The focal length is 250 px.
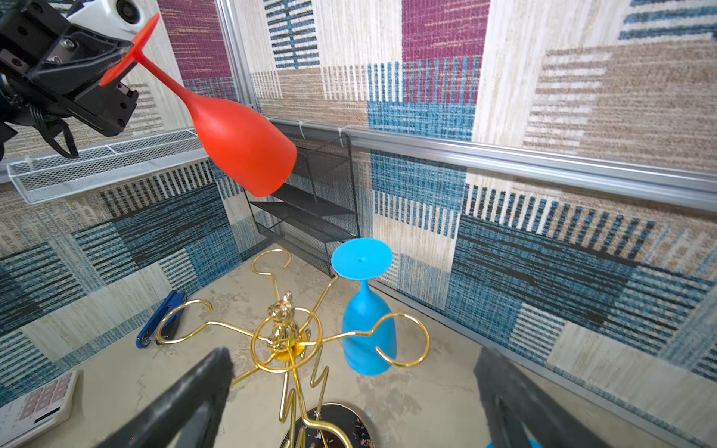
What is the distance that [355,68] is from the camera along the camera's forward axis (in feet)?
1.64

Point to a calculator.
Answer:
(34, 407)

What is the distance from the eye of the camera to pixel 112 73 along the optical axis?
0.23 metres

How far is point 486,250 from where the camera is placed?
500 mm

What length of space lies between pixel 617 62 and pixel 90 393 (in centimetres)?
99.7

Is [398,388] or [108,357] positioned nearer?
[398,388]

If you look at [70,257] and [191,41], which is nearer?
[70,257]

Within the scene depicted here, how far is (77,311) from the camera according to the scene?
23.32 inches

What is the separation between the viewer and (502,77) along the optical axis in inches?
14.32

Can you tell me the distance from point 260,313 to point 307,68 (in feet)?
1.87

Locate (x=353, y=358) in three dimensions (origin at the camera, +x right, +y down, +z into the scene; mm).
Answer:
(-1, 184, 360)

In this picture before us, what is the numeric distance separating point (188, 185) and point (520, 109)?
78.6 centimetres

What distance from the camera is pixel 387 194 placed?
600 mm

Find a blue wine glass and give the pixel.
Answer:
(366, 324)

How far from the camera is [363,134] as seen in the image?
1.669ft

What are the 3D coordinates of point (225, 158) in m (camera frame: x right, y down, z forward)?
(-0.139, -0.063, 0.273)

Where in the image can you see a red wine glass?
[240, 143]

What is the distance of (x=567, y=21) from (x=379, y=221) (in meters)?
0.46

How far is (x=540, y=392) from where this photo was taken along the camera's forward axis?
7.2cm

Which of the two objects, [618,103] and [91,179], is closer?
[618,103]
